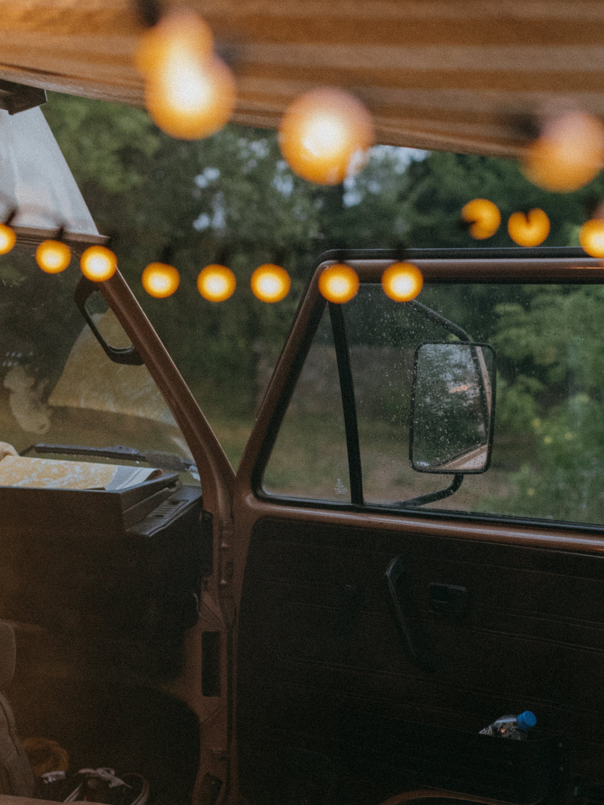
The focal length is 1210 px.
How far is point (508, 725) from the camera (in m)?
3.123
